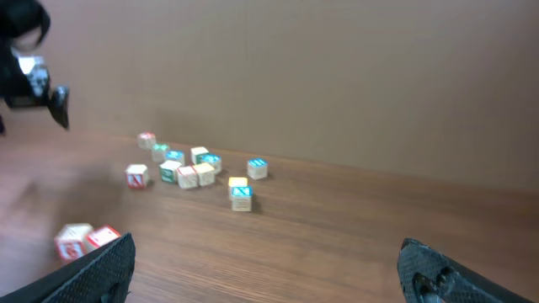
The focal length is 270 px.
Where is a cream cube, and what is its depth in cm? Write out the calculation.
Position in the image: (205, 169)
Edges: (202, 163), (209, 184)
Apparent span = √((209 − 202)² + (184 − 163)²) = 22 px
Real span ≈ 4.2 cm
Distance = focal length × real span / apparent span = 270 × 4.2 / 22 = 51.5 cm
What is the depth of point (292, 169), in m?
0.59
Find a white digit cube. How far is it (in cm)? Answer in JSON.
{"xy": [146, 137], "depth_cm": 65.1}
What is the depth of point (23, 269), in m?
0.32
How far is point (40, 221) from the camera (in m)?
0.40
